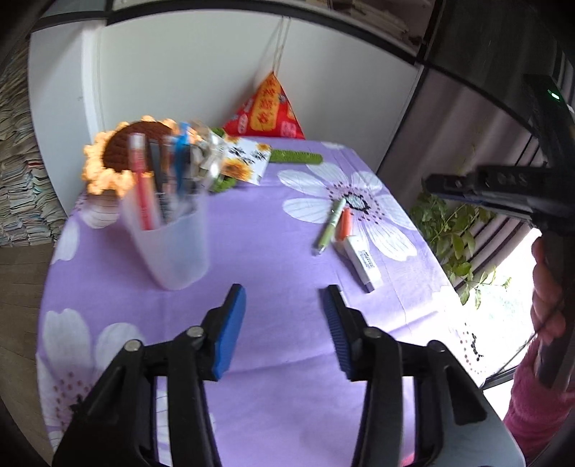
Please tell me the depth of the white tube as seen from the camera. 25.0 cm
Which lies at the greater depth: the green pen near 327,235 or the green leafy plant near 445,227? the green leafy plant
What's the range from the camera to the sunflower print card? 33.0 cm
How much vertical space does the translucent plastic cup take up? 9.2 cm
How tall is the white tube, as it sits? 1.8 cm
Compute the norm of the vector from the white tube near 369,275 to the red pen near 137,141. 28.0 cm
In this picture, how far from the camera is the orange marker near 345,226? 30.5 cm
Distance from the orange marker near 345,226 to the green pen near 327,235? 3.4 cm
